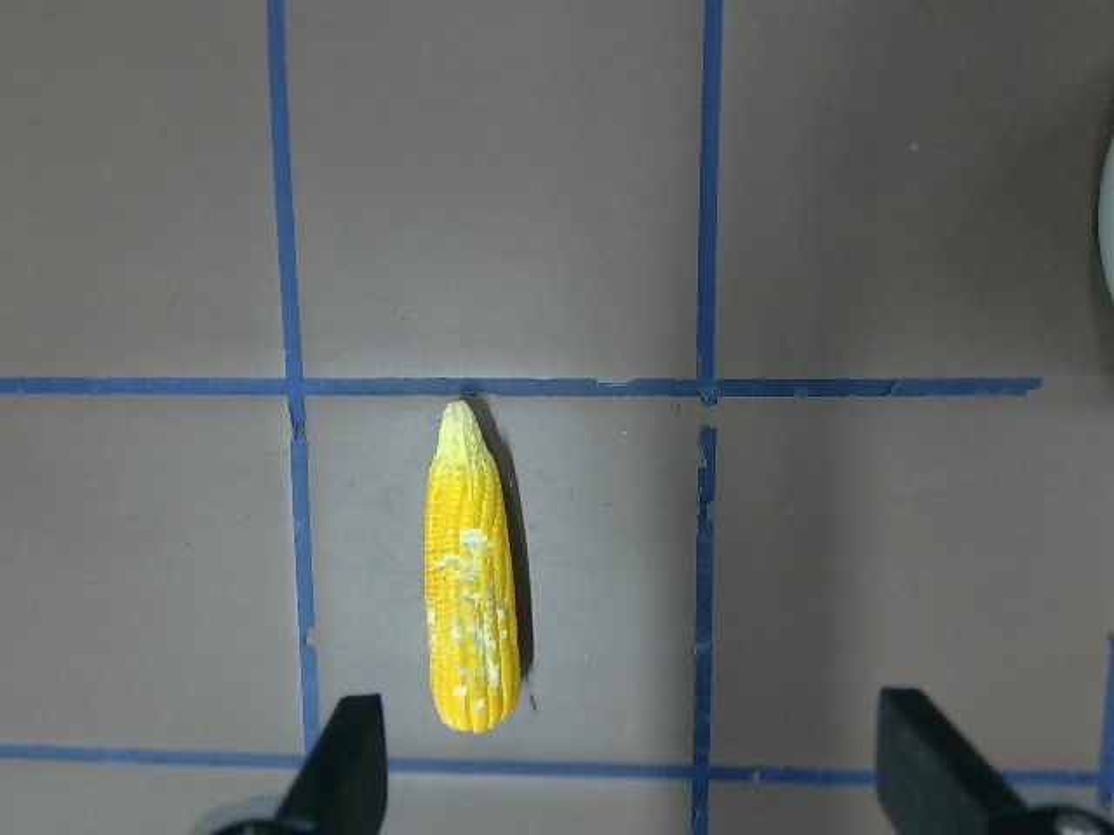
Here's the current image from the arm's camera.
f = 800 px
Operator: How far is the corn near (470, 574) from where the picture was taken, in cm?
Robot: 41.0 cm
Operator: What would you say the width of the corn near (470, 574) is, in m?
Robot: 0.044 m
